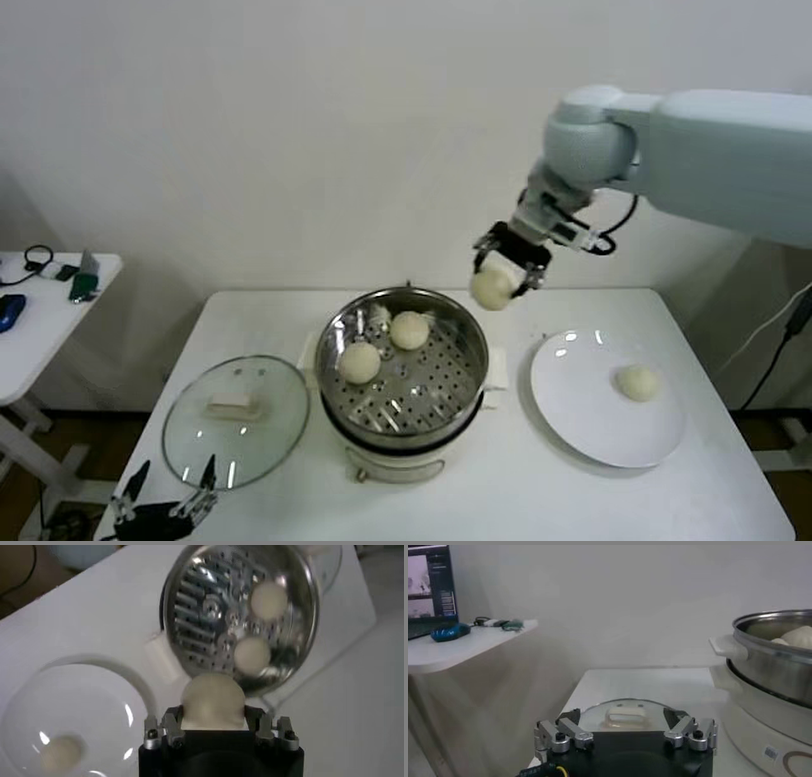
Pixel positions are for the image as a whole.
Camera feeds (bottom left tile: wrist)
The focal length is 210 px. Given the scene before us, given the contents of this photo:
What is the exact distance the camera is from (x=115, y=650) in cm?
51.0

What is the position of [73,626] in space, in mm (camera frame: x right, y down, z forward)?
(-305, -83, 477)

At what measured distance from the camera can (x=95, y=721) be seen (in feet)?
1.701

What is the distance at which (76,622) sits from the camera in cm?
47.7

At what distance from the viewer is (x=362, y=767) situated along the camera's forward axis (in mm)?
397

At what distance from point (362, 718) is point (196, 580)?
0.488 m

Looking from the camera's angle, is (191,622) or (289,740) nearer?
(289,740)

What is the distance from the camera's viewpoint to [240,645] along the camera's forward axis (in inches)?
16.46

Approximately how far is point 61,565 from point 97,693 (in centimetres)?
74.7

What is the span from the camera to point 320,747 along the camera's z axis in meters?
0.473

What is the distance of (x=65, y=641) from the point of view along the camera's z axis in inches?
18.80

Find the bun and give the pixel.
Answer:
(212,701)

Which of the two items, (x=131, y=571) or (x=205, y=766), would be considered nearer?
(x=205, y=766)

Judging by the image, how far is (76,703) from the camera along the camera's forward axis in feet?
1.639

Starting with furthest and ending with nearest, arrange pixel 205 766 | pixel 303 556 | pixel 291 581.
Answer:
pixel 291 581
pixel 303 556
pixel 205 766

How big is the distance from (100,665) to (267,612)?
1.331ft

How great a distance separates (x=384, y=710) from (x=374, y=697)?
4.8 centimetres

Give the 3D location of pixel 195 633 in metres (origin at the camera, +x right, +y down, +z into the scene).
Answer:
(-0.016, -0.057, 0.405)
